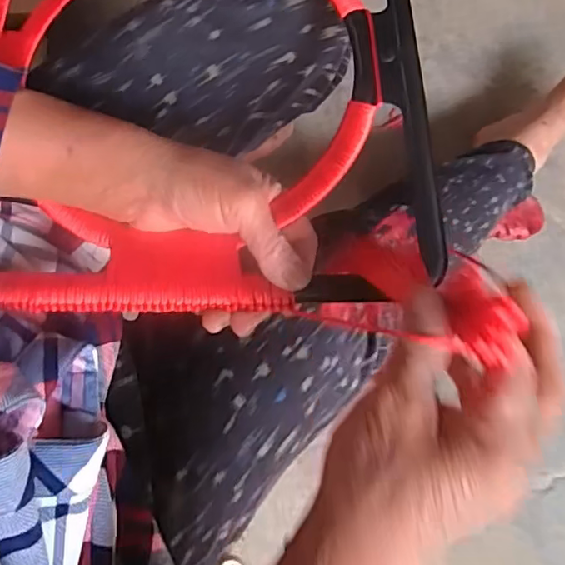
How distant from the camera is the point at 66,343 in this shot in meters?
0.335

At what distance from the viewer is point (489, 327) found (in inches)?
10.63

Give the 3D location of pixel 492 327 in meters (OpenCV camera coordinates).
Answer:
(0.089, 0.014, 0.270)

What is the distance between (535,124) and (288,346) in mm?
533

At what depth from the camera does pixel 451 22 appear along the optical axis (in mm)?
892

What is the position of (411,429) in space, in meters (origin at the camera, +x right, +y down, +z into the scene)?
(0.052, 0.055, 0.271)

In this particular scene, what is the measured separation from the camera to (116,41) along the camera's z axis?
1.195 ft

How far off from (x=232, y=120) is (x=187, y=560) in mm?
297

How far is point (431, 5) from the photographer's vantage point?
885mm

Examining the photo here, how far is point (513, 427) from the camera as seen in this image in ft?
0.880

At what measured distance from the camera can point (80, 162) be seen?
317 millimetres

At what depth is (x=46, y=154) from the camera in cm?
31.3

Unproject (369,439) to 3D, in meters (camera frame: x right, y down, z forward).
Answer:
(0.035, 0.061, 0.274)

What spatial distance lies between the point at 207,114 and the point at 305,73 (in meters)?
0.086

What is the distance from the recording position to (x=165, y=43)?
37.2 centimetres

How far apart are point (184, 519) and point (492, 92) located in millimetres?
772

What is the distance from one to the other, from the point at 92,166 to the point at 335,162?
150 millimetres
